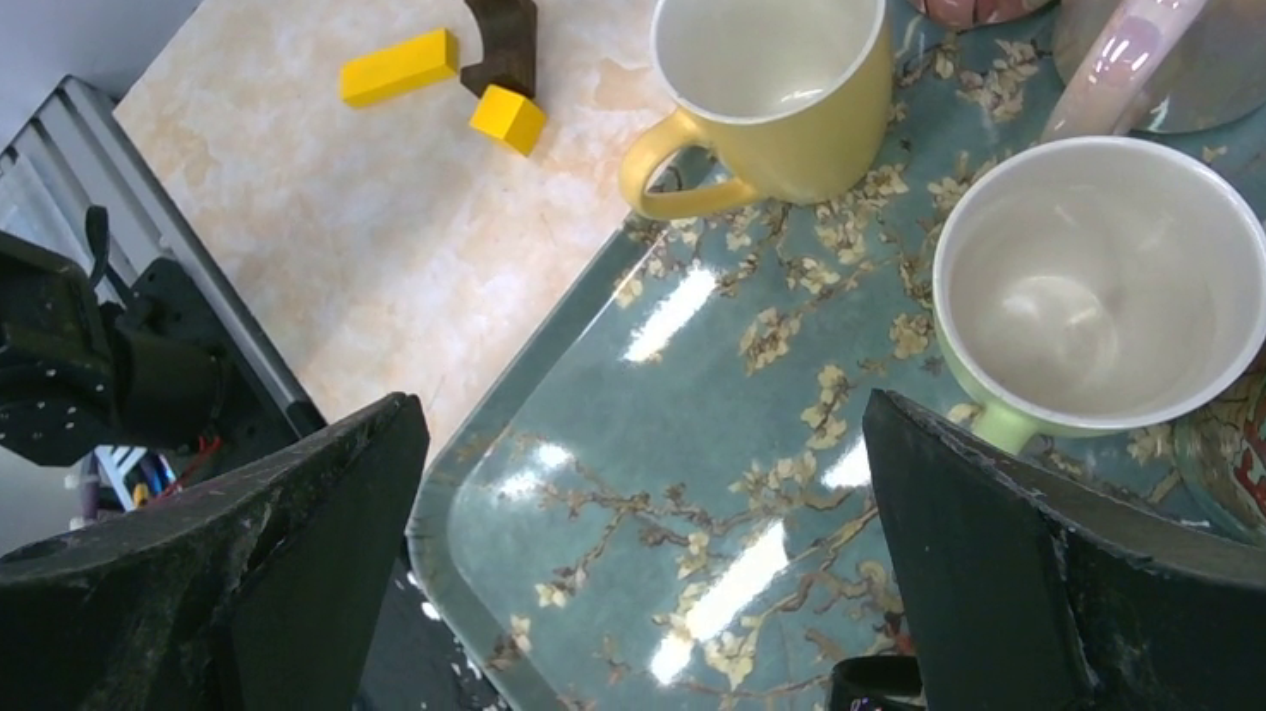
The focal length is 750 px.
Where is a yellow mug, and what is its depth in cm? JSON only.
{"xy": [772, 42], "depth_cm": 30.3}
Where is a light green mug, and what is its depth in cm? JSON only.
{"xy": [1105, 265], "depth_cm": 26.7}
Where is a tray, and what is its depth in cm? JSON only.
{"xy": [650, 543], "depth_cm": 32.7}
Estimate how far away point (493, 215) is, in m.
0.401
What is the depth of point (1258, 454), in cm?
19.3
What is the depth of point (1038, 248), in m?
0.273
